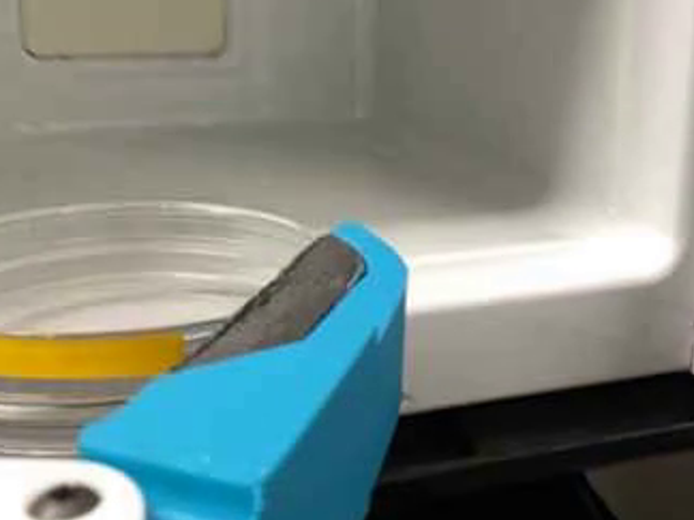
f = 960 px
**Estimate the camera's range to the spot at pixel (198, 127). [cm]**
Around 47.0 cm.

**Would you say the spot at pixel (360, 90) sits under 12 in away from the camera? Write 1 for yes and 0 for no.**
0

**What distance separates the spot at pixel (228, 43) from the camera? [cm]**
The depth is 47.6 cm.

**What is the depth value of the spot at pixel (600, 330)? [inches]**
About 10.5 in from the camera.

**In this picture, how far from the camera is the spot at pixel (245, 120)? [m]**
0.485 m, roughly.

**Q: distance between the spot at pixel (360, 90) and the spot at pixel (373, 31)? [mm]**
roughly 32 mm

